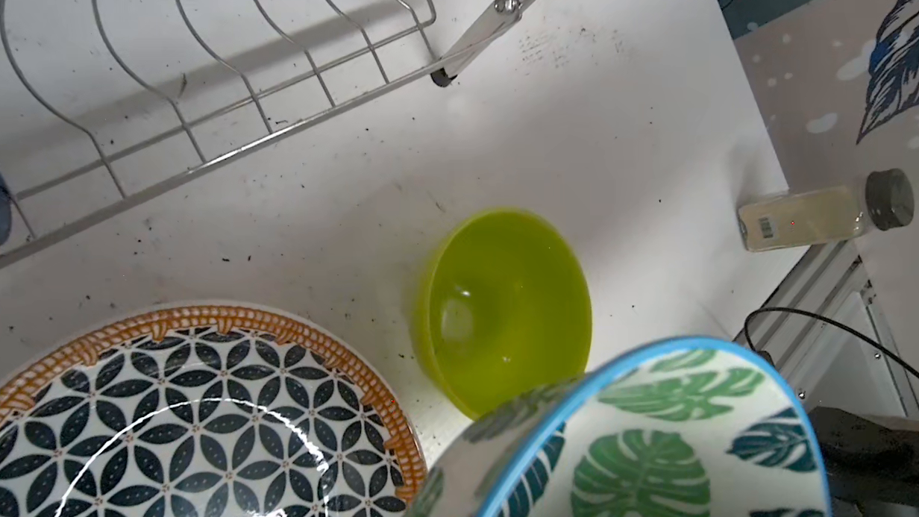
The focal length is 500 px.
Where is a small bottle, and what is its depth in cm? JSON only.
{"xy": [830, 213], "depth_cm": 40.2}
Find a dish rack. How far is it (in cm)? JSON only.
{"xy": [338, 55], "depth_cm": 30.0}
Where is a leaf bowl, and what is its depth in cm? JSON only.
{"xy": [621, 512], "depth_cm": 13.9}
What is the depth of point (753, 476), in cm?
12.2
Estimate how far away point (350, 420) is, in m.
0.244
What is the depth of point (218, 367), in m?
0.225
